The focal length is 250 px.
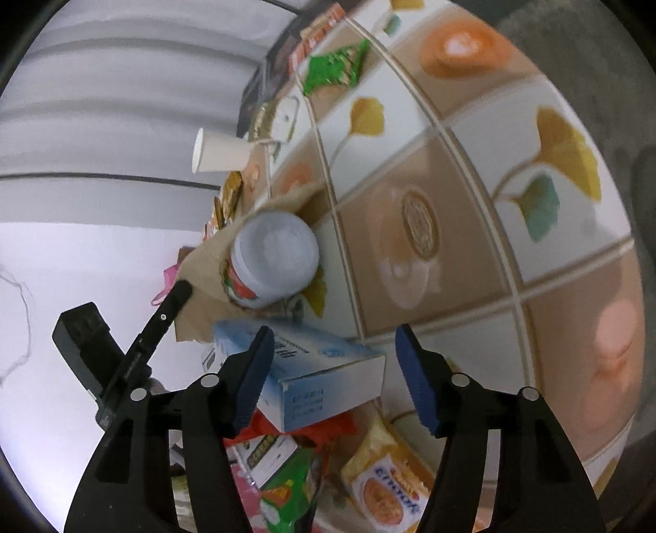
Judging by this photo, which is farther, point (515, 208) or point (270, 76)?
point (270, 76)

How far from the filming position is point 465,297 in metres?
0.107

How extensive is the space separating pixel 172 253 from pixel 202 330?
1273mm

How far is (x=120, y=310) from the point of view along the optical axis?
115.1 centimetres

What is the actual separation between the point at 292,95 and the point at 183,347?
162.3cm

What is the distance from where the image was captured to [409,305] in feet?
0.431

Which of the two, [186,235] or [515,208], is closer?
[515,208]

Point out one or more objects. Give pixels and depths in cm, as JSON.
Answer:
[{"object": "blue-and-white box", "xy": [328, 381], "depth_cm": 11.5}]

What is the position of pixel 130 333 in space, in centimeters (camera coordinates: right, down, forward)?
(-128.1, 39.9, 115.5)

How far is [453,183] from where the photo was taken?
0.112 m

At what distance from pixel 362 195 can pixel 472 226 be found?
7.9cm

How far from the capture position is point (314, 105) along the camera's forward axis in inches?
8.54

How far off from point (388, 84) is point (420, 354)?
17.4 cm

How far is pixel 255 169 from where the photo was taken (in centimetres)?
32.7

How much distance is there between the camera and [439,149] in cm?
11.7

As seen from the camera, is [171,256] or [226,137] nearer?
[226,137]

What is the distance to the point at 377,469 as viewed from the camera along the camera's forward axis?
0.123 metres

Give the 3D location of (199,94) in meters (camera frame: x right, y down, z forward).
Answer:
(-0.534, -0.685, 0.701)
